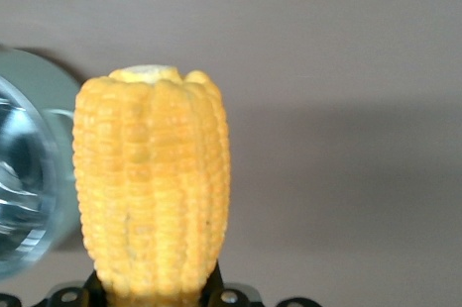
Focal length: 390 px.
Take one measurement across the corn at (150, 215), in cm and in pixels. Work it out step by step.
Actual span: about 4.7 cm
Edges: (81, 215), (227, 215)
Apparent span = 227 - 81 = 146 px
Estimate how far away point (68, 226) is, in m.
0.406
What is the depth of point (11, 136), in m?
0.426
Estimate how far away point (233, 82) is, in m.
0.446
